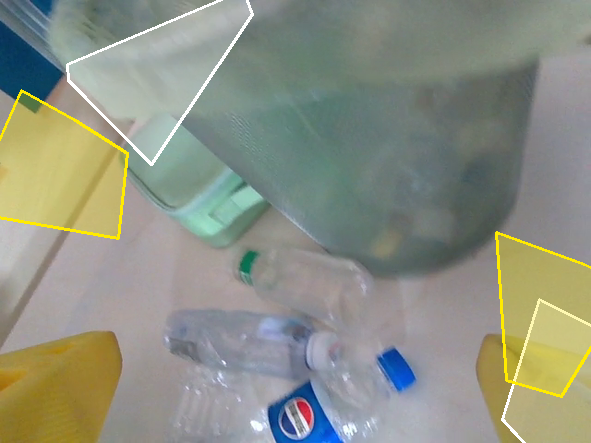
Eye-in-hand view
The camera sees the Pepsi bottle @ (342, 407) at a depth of 263 millimeters.
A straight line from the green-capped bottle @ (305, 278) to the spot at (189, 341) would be 133 millimeters long.
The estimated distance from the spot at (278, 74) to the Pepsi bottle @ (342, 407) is 236 millimeters.
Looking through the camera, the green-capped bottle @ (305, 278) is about 322 millimeters away.
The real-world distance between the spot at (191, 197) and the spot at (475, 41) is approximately 324 millimeters.
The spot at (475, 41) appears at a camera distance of 113 millimeters.
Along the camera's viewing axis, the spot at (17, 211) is 636 millimeters out.
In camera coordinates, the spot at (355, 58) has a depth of 115 millimeters.
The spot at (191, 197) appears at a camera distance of 389 millimeters.
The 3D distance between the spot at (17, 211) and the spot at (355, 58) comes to 730 millimeters.
